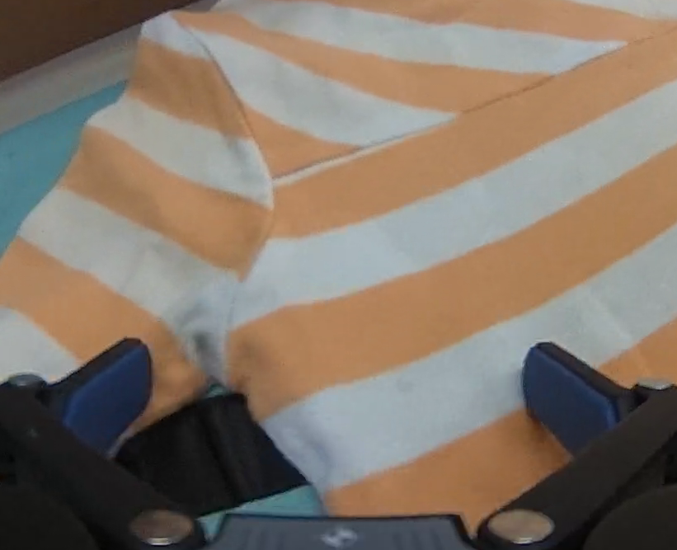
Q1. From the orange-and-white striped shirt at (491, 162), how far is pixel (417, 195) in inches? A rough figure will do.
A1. Around 1 inch.

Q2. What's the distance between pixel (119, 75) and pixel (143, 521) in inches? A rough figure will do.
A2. Approximately 9 inches.

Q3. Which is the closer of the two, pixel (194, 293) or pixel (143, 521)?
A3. Pixel (143, 521), by the look of it.

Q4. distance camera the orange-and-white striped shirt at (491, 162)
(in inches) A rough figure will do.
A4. The camera is 8 inches from the orange-and-white striped shirt at (491, 162).

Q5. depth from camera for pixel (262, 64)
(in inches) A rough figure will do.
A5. About 9 inches from the camera.

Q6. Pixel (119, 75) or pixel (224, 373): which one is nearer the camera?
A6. Pixel (224, 373) is in front.

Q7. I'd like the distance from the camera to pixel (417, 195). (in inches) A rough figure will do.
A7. Somewhere near 8 inches.

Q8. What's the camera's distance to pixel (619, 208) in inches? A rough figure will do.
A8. Its depth is about 7 inches.

